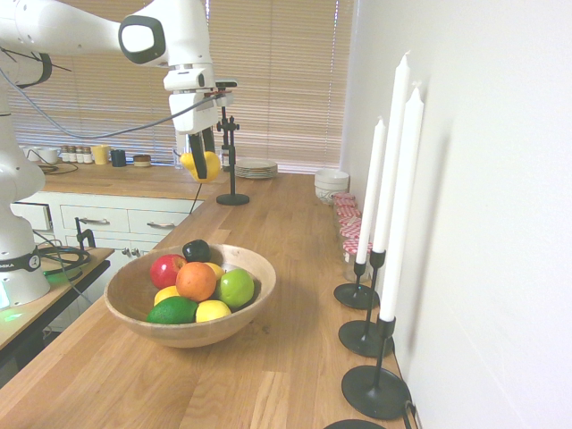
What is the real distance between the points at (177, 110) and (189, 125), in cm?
3.4
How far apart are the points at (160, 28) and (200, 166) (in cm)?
26.4
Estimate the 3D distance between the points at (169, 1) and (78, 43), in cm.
26.5
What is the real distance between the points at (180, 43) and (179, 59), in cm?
2.8
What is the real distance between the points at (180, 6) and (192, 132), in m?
0.22
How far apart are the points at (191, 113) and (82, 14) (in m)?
0.37
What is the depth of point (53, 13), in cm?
70.0
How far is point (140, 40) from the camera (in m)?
0.65
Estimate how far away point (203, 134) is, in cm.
77.6
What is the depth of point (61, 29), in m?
0.71
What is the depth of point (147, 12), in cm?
64.9
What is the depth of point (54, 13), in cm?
70.2
